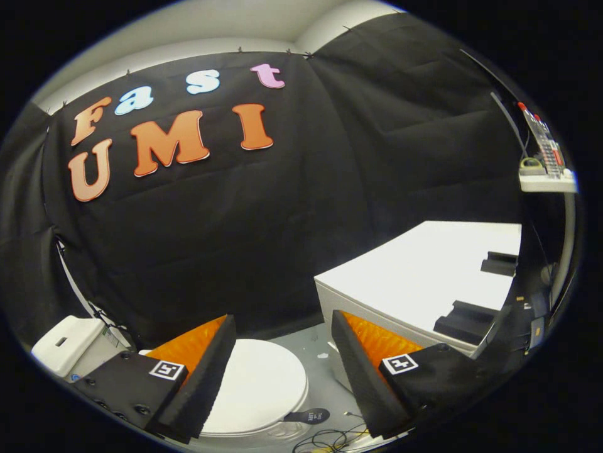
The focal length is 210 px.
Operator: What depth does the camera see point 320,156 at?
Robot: Approximately 46.1 in.
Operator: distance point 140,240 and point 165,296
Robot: Approximately 16.2 in.
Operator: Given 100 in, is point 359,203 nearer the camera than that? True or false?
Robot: True.
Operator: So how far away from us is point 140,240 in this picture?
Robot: Approximately 32.8 in.
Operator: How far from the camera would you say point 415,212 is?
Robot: Approximately 39.3 in.
